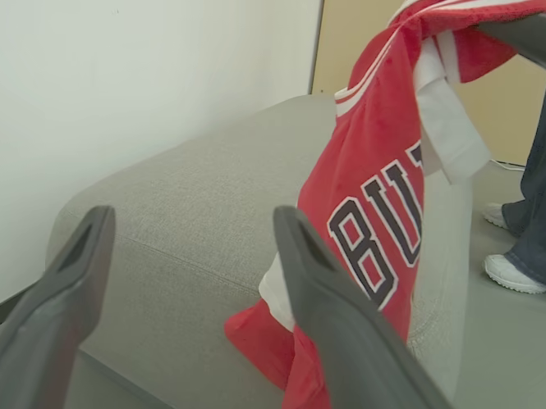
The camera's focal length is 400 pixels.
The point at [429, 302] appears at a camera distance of 0.448 metres.
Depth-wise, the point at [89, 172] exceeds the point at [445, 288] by 0.367 metres.
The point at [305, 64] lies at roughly 1.878 metres from the camera.
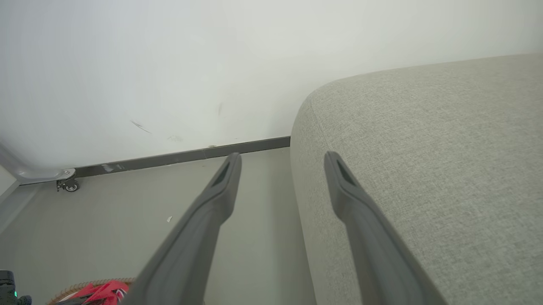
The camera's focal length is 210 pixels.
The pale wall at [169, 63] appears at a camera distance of 0.530 metres.
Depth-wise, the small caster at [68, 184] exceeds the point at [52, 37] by 0.229 metres.
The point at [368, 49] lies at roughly 0.540 metres from the camera.
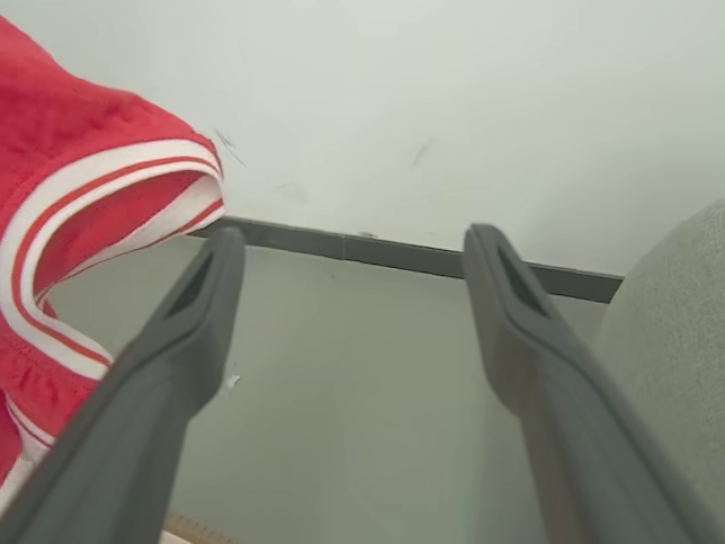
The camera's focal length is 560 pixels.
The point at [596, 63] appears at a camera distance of 0.533 metres.
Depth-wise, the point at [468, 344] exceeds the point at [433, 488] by 0.129 metres.
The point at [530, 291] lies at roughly 0.089 metres from the camera.
